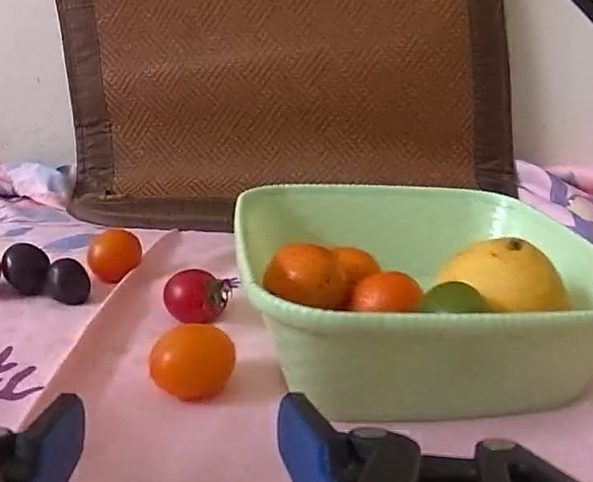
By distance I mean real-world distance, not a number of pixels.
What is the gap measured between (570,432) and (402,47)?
0.342 metres

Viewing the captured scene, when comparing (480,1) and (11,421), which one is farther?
(480,1)

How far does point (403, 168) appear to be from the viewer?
50.2 centimetres

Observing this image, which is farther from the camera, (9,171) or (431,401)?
(9,171)

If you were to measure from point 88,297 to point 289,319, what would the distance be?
15.7cm

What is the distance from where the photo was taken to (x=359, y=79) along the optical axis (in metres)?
0.478

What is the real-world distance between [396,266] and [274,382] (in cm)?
13.4

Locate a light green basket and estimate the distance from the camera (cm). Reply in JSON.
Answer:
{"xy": [448, 376], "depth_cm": 20.7}

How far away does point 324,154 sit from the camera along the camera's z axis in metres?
0.504

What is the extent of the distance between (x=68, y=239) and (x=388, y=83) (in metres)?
0.281

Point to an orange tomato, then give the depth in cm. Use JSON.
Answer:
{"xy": [190, 361], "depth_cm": 22.2}

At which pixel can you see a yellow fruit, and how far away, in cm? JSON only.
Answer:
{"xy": [504, 264], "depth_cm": 22.8}

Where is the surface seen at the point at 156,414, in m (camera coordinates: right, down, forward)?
(-0.052, 0.067, 0.217)

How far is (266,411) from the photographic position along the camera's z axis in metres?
0.225

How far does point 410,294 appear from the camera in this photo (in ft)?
0.817

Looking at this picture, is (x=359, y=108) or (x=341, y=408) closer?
(x=341, y=408)

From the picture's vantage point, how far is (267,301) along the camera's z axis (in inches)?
7.66

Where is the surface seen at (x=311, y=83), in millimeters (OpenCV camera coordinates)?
(15, -129, 483)

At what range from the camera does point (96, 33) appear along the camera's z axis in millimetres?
487

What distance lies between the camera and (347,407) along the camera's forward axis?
0.215 meters

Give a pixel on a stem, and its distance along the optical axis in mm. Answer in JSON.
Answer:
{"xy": [222, 295], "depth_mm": 288}
